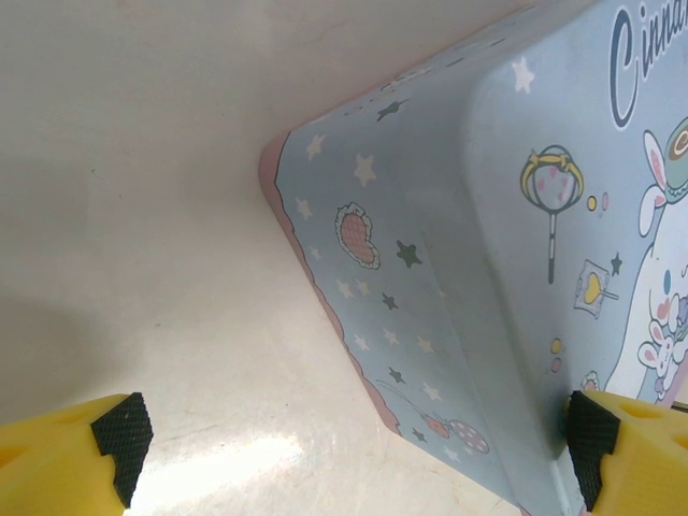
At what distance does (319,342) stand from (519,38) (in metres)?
0.10

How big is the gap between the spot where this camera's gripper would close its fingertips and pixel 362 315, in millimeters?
32

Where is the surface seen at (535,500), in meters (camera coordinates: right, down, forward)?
(0.049, 0.062, 0.106)

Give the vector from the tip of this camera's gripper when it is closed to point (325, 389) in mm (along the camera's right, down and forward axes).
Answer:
(-8, 11, 50)

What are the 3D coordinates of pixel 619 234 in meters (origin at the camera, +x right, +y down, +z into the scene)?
(0.067, -0.005, 0.103)

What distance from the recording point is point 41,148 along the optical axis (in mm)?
91

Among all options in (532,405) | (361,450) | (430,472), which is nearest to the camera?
(532,405)

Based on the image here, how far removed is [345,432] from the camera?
151mm

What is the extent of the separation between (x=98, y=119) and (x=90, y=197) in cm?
1.8

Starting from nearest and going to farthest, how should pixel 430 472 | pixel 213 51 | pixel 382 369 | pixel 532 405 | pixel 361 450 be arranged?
pixel 532 405, pixel 213 51, pixel 382 369, pixel 361 450, pixel 430 472

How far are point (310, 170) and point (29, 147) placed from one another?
60 mm

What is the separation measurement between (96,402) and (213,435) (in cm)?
4.4

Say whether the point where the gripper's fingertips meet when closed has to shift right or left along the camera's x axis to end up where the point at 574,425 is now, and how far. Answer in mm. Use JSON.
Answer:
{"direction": "right", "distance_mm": 47}

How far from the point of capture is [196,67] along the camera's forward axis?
10.8 cm

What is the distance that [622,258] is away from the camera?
105 millimetres

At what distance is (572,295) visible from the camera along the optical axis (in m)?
0.09

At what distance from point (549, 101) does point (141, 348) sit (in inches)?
4.27

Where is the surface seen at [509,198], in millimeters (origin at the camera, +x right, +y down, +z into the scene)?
(29, -10, 73)

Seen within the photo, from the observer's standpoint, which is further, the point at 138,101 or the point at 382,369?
the point at 382,369

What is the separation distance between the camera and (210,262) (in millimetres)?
115

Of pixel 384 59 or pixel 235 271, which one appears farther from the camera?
pixel 384 59

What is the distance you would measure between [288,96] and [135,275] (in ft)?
0.22

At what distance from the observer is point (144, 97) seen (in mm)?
102

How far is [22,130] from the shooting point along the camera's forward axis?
8.8cm

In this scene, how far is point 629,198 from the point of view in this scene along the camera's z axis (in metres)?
0.10

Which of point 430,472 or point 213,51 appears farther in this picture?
point 430,472

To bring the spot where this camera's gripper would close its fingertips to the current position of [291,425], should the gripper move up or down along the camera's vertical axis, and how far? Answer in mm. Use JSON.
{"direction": "down", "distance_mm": 20}
